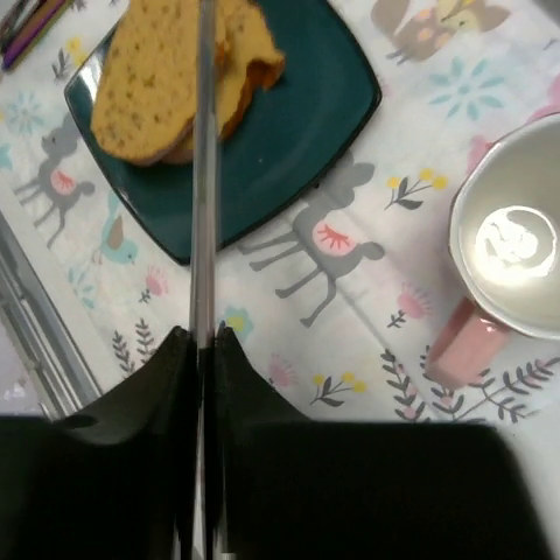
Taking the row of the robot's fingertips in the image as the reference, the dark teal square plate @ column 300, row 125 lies above it.
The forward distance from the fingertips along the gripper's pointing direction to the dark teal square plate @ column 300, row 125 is 17.6 centimeters.
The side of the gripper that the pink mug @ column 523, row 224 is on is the right.
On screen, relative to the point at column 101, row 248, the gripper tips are lower.
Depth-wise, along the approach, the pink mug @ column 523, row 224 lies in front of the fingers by 10.5 centimeters.
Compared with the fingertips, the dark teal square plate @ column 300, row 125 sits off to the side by 5.2 centimeters to the right.
